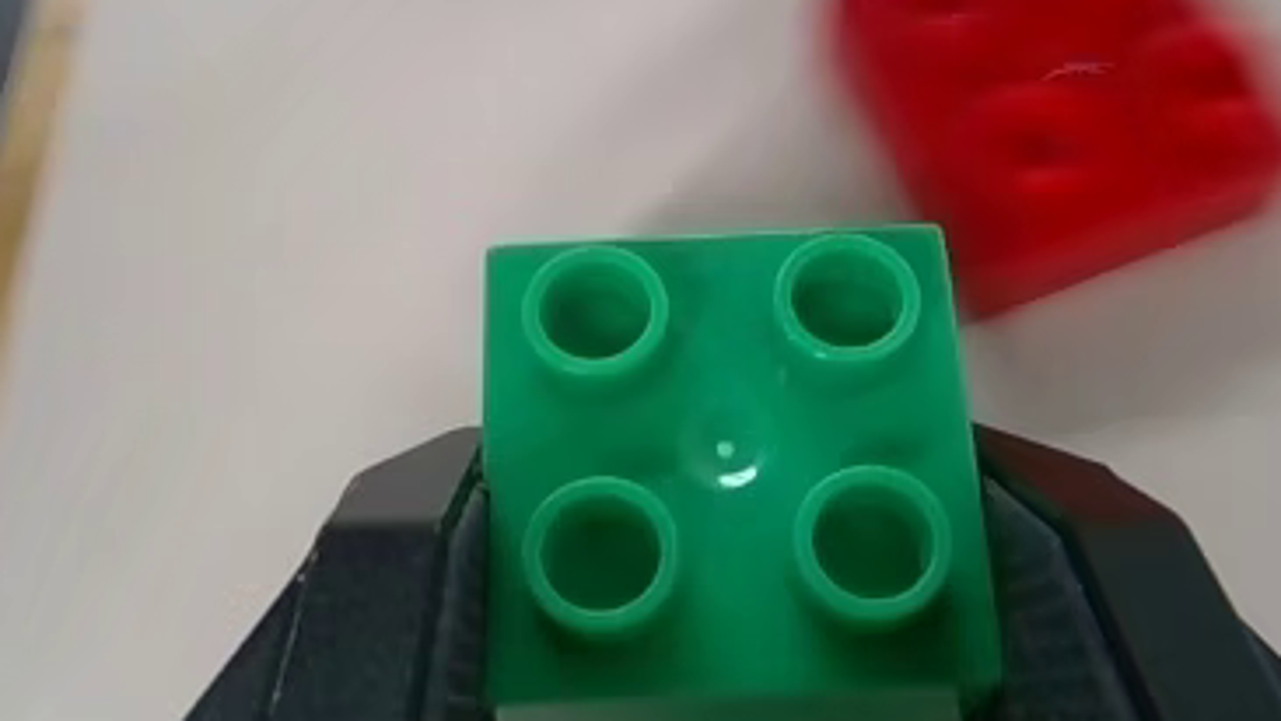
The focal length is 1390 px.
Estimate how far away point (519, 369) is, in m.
0.088
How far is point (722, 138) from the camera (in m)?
0.127
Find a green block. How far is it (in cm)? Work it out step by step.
Pixel: (743, 463)
Endpoints: (493, 504), (979, 480)
Size in the image = √((979 − 493)² + (504 − 480)²) = 487 px
Physical size ≈ 3.0 cm
Distance = focal length × physical size / size in the image = 1390 × 3.0 / 487 = 8.6 cm
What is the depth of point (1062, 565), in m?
0.073
